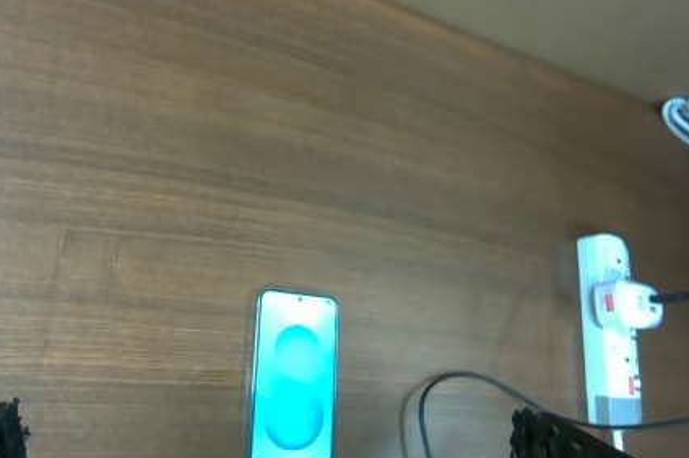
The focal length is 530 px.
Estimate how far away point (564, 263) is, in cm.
57.4
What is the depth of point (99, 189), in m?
0.384
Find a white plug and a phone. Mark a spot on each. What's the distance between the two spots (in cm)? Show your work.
White plug: at (626, 311), depth ≈ 52.2 cm
Phone: at (298, 315), depth ≈ 42.0 cm
Difference across the image ≈ 33.2 cm
Depth difference = 52.2 − 42.0 = 10.2 cm
Straight-line distance = √(difference across the image² + depth difference²) = √(33.2² + 10.2²) = 34.7 cm
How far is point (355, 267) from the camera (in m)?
0.461
